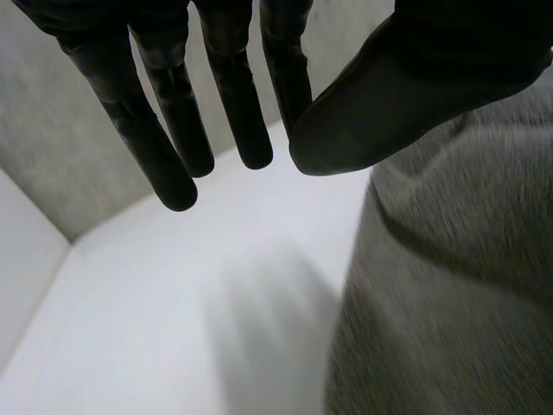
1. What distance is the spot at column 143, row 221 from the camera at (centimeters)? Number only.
57.4
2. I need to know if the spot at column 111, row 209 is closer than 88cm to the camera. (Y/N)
Y.
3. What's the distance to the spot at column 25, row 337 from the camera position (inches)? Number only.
16.7
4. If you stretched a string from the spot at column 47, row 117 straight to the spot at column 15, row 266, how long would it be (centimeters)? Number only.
27.6
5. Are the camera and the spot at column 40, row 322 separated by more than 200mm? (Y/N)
Y.
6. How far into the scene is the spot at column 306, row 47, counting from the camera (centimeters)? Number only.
70.7
